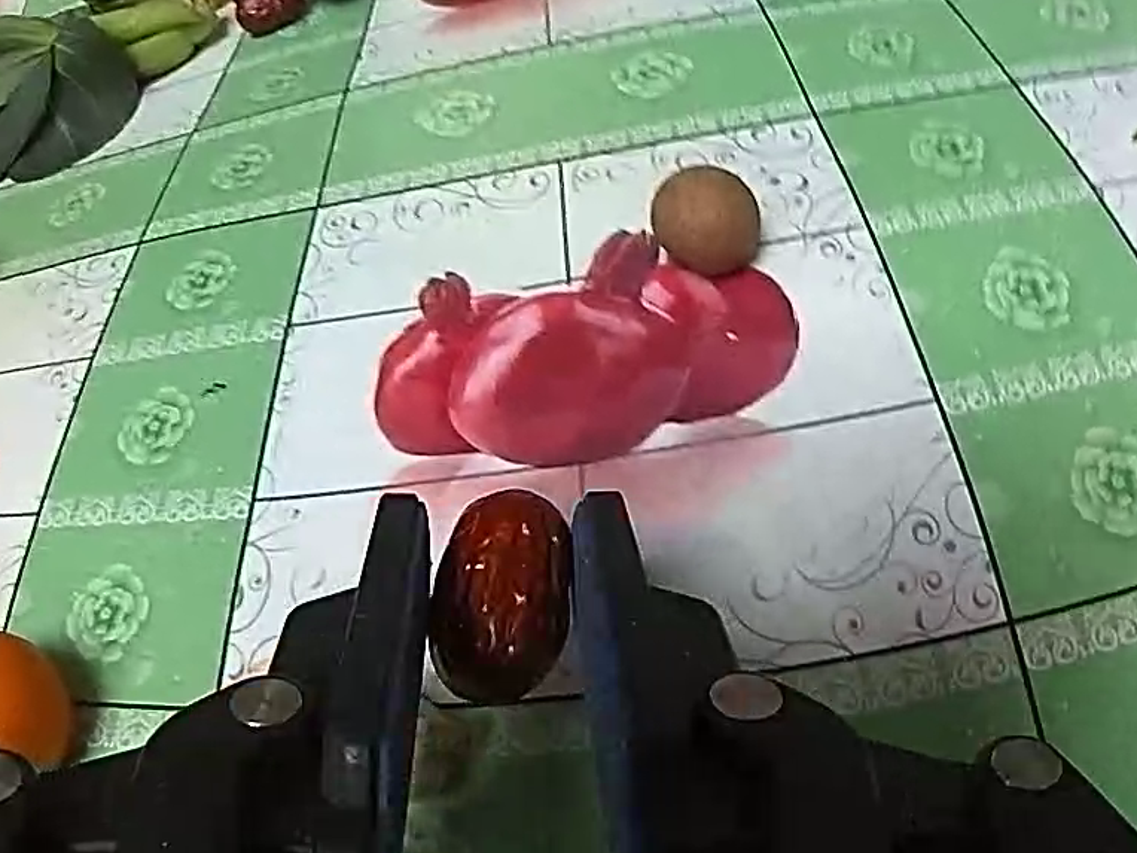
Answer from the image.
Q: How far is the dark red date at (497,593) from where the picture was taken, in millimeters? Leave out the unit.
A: 115
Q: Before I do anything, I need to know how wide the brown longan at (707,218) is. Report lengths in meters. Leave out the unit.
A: 0.023
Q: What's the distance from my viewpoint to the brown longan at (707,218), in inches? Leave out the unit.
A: 7.2
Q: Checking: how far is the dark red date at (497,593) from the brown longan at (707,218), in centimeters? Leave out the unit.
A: 9.7
